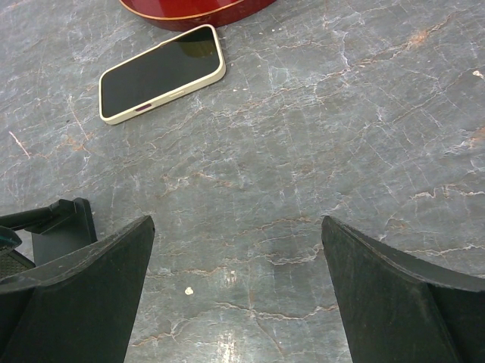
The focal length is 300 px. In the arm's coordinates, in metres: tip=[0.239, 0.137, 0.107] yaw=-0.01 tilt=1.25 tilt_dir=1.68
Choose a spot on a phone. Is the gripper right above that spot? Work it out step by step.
Phone: pixel (184, 63)
Spot straight below the gripper: (278, 249)
Gap right in the picture ≈ -0.087 m
Gap up in the picture ≈ 0.196 m
Picture right, in the arm's axes = (cos(yaw), sin(yaw)) = (cos(-0.01), sin(-0.01)) = (1.000, -0.010)
Picture up, in the arm's axes = (-sin(yaw), cos(yaw)) = (0.010, 1.000)
Move = gap right × picture right + gap up × picture up = -0.087 × (1.000, -0.010) + 0.196 × (0.010, 1.000) = (-0.085, 0.197) m
Goal = tip + move = (0.239, 0.137) + (-0.085, 0.197) = (0.154, 0.334) m
Length of the move = √((-0.085)² + 0.197²) = 0.215 m
Lined up (within 0.02 m)? 0.215 ≥ 0.02, so no
